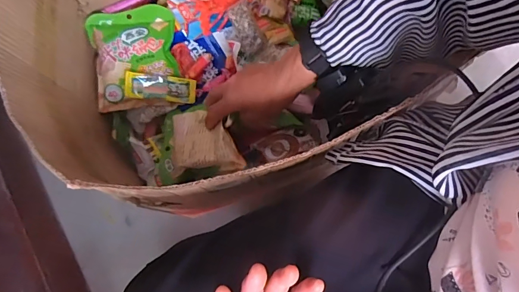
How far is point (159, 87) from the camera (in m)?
0.569
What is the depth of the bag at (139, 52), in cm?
57.8
